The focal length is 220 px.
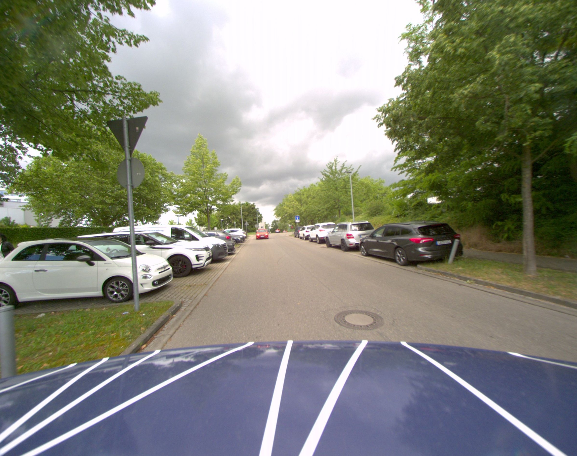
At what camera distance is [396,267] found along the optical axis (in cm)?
793

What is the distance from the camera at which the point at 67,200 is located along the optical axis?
67.8 feet

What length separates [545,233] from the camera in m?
6.80

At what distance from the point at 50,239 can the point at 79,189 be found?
742cm

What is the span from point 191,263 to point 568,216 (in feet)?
38.7

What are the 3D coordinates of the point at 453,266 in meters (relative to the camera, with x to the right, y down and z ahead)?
(4.78, 1.13, 6.31)

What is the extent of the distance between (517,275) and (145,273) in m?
9.02

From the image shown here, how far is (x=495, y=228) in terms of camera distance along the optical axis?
898cm

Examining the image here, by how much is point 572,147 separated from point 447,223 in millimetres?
9152

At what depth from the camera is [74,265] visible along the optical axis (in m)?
4.71

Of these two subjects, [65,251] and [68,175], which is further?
[68,175]

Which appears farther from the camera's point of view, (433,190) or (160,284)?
(433,190)

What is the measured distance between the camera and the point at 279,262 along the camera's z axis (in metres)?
10.7

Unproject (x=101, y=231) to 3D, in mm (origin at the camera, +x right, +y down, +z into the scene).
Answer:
(-18177, 325, 21653)

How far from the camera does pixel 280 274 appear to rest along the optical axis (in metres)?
7.95

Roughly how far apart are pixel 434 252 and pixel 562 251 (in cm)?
357

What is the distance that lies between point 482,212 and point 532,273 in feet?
14.5

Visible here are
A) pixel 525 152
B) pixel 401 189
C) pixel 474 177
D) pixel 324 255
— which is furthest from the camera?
pixel 401 189

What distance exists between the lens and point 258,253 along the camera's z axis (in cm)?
1456

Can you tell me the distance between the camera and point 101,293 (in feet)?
16.3

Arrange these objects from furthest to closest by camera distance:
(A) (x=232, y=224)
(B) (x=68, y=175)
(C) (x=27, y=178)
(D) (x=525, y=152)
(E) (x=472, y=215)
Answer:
(A) (x=232, y=224)
(B) (x=68, y=175)
(C) (x=27, y=178)
(E) (x=472, y=215)
(D) (x=525, y=152)

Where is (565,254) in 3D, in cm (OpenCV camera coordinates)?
(802, 75, 628)

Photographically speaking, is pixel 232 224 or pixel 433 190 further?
pixel 232 224
